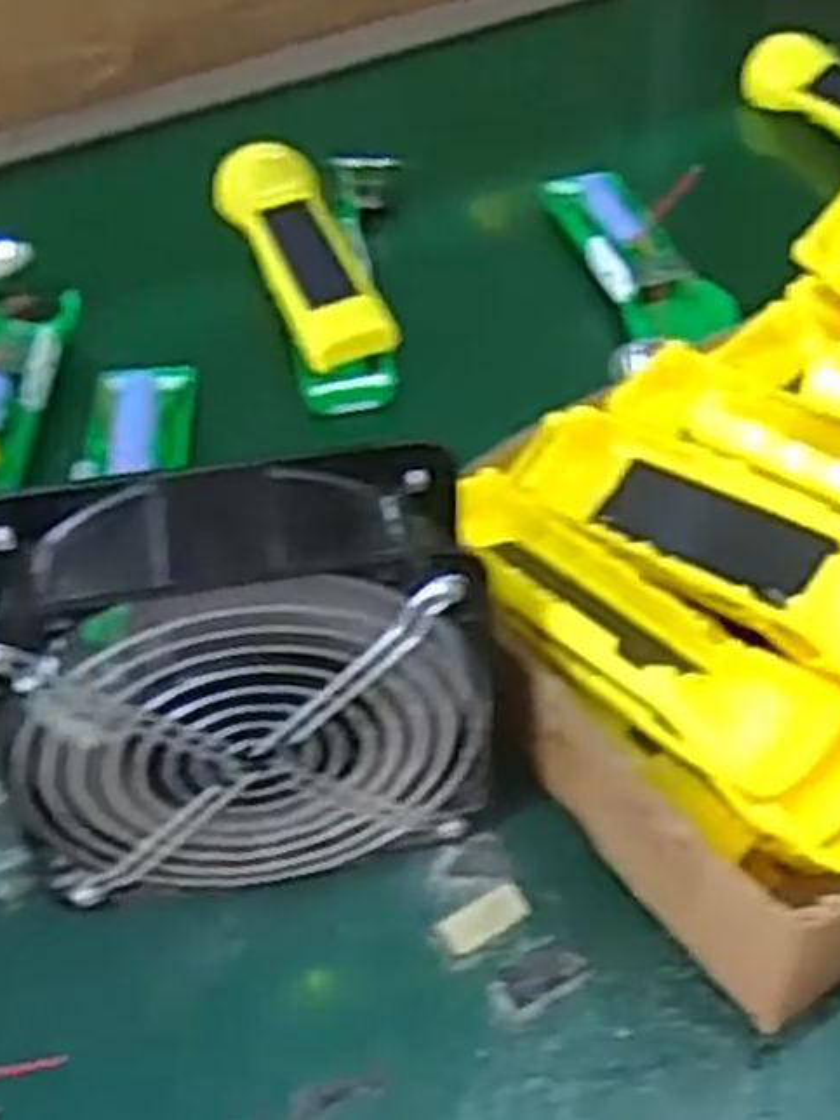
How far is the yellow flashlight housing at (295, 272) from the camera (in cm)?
70.0
